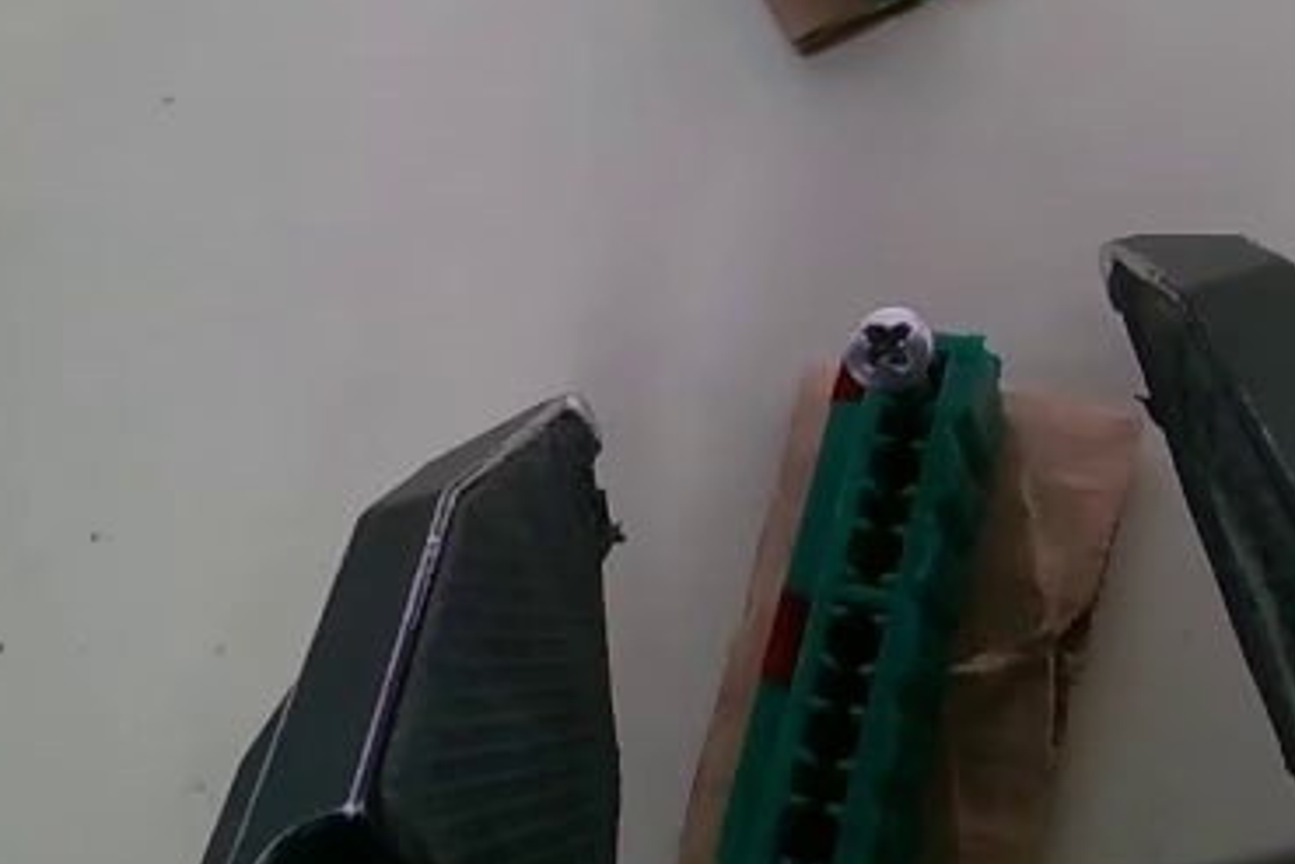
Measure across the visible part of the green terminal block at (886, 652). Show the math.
Actual size ~ 1.2 cm
Opposite edges: (775, 629), (947, 665)
Size in the image = sqrt((947 - 775)**2 + (665 - 629)**2) = 176 px
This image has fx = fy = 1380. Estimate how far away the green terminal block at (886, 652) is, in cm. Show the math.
Distance = focal length * actual size / size in the image = 1380 * 1.2 / 176 = 9.4 cm
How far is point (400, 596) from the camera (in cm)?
7.6
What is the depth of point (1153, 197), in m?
0.12
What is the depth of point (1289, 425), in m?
0.07
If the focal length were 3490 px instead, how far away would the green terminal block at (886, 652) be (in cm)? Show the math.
Distance = focal length * actual size / size in the image = 3490 * 1.2 / 176 = 23.8 cm
